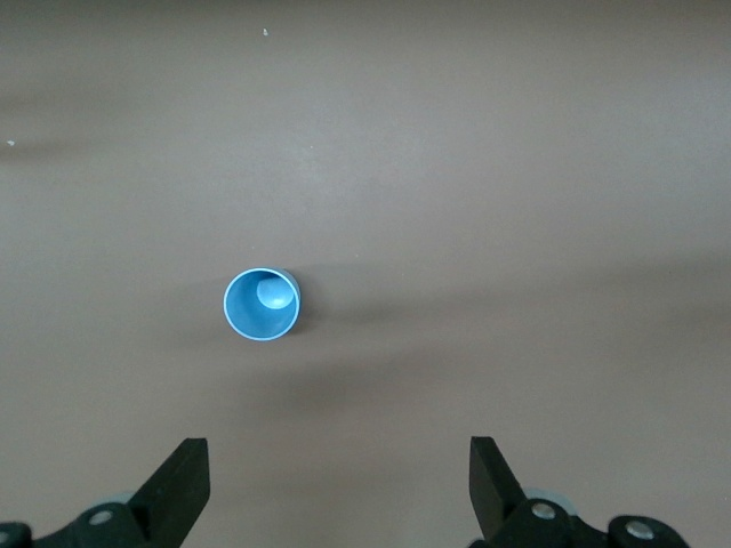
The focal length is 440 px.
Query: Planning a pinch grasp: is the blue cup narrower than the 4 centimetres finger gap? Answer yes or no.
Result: no
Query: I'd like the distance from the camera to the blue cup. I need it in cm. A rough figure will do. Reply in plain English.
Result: The blue cup is at a depth of 56 centimetres.
